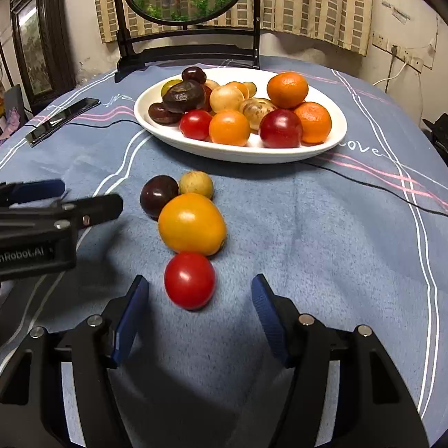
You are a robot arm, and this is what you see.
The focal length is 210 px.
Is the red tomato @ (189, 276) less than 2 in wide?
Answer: Yes
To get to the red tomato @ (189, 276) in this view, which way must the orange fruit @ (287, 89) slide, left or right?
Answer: Left
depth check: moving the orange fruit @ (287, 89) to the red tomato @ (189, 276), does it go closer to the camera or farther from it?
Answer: Closer
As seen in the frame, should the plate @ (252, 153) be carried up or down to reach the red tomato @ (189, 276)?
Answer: Down
